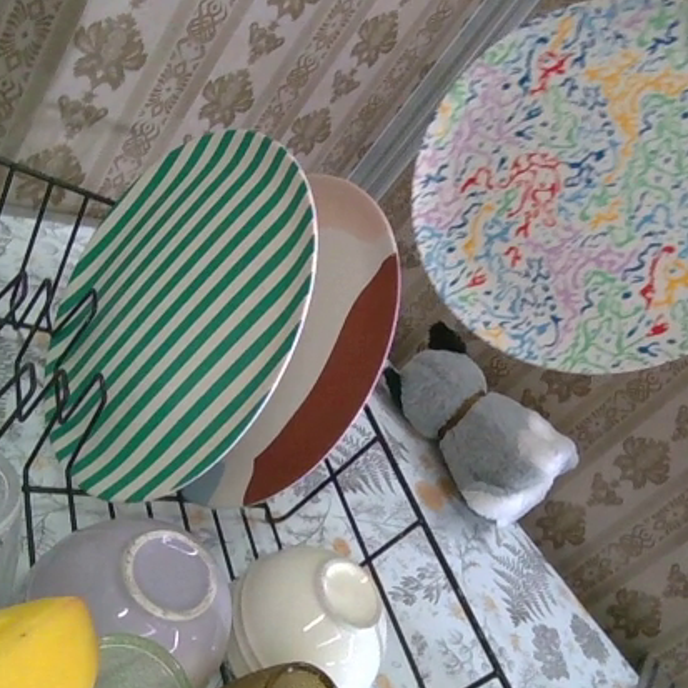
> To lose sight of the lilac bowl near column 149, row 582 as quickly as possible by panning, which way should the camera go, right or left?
right
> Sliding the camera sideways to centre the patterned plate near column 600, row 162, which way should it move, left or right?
right
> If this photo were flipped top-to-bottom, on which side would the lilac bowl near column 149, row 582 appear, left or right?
left
